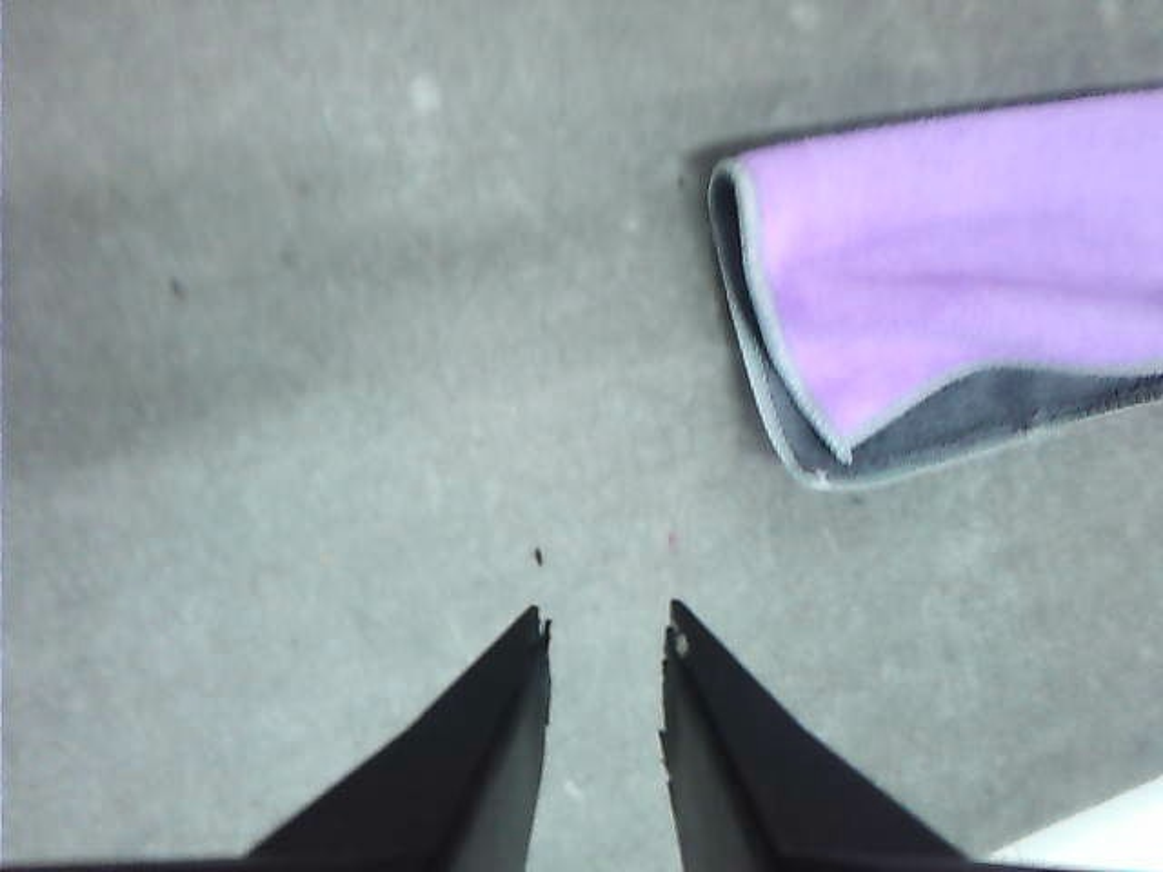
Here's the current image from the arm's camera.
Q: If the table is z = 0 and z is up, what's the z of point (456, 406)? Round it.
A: 0cm.
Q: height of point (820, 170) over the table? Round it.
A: 2cm.
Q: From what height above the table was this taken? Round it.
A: 25cm.
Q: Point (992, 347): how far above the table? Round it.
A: 2cm.
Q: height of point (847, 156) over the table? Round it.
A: 2cm.
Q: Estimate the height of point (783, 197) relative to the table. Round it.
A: 2cm.
